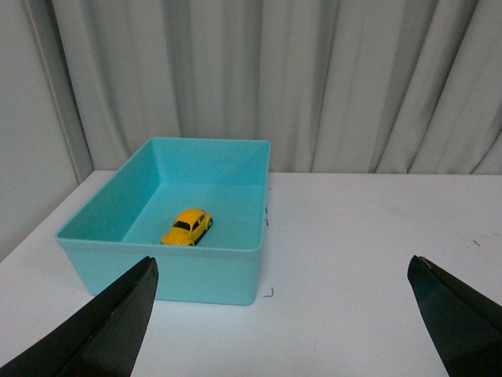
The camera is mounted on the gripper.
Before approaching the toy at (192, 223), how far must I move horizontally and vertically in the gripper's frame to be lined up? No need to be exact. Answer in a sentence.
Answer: Aligning the claw with the toy at (192, 223) in the tool frame takes 9 cm left and 20 cm down.
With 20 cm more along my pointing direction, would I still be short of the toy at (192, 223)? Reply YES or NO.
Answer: YES
